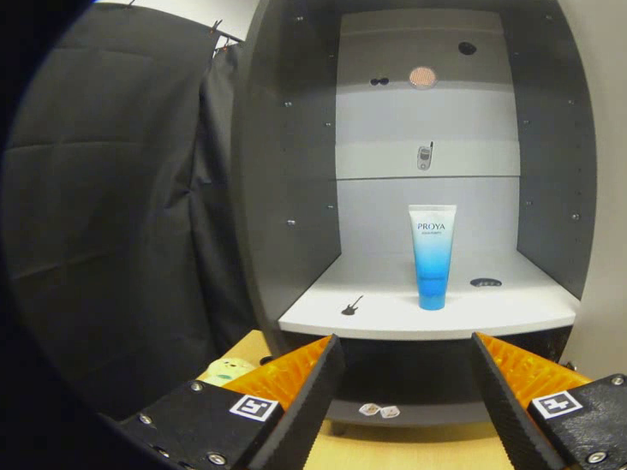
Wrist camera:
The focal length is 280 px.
### please estimate depth for the white shelf at (385,317)
I need it in meters.
The estimated depth of the white shelf at (385,317) from the camera is 0.274 m.

### Please verify whether the lens is less than 0.28 m from the pale green toy at (229,370).
No

### How far does point (283,236) lie from the point of view of this shot (meters)?
Point (283,236) has a depth from the camera of 0.321 m.

